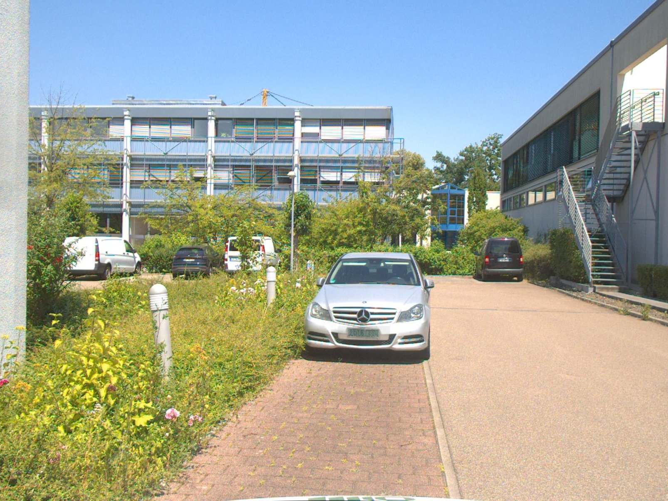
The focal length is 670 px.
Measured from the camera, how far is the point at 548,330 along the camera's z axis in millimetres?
13100

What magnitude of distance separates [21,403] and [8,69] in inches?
259

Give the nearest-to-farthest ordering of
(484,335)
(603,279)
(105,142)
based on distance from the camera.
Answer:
(484,335), (603,279), (105,142)

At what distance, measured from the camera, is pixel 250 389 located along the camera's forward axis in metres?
7.30

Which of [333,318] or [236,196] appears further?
[236,196]

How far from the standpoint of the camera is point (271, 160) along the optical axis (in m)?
46.2

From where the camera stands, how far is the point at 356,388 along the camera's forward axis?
747 centimetres

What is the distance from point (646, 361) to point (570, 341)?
192 centimetres

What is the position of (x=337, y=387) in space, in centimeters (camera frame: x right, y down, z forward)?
(4, 148, 762)

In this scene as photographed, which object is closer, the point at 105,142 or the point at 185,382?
the point at 185,382

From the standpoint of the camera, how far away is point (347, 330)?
9050mm

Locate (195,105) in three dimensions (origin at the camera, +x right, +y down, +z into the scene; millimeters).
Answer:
(-11207, -11179, 54247)

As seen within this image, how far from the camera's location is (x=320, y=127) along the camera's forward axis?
46.0 meters

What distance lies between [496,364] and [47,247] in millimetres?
11722

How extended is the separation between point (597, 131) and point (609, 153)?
2908mm

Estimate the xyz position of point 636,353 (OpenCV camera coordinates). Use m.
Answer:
(4.59, 1.49, 10.28)

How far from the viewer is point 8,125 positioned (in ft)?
32.9

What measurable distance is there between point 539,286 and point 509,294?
3.99 m

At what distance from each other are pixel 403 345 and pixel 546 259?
2130 centimetres

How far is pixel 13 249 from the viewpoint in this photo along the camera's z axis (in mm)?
10220

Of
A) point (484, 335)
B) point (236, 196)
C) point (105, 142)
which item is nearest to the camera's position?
point (484, 335)

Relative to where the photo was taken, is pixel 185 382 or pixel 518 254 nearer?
pixel 185 382

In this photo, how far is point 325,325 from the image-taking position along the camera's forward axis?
9169mm
